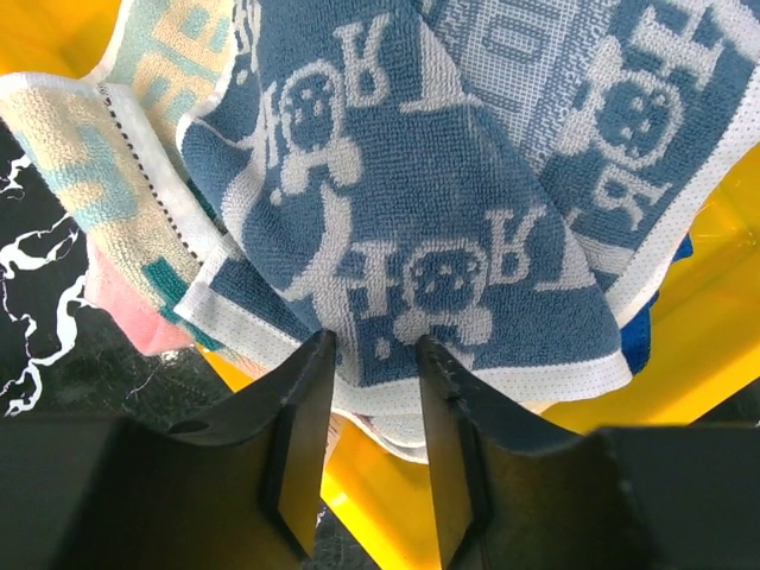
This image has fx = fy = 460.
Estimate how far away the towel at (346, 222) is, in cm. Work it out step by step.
Real size ≈ 9.1 cm
Opposite edges: (246, 257), (525, 161)
Size in the image = √((525 − 246)² + (257 − 161)²) = 295 px
Depth = focal length × real size / size in the image = 460 × 9.1 / 295 = 14.2 cm
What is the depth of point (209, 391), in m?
0.255
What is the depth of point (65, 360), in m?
0.256
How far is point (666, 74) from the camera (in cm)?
12.6
